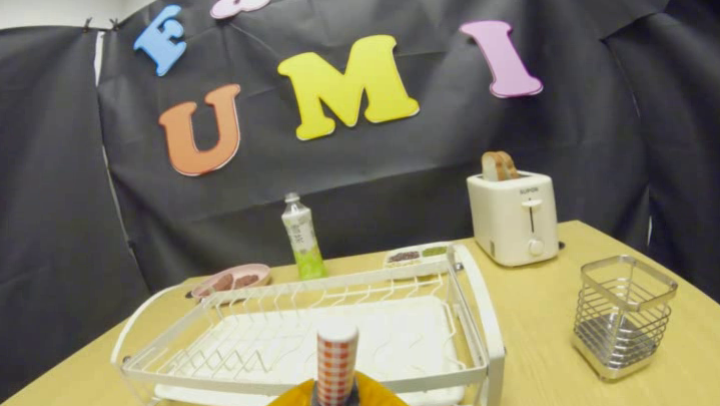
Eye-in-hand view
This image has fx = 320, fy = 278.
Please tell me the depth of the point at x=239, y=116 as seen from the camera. 88cm
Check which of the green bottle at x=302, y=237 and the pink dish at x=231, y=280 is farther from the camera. the pink dish
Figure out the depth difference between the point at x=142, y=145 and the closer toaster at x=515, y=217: 41cm
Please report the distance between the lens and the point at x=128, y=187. 91cm
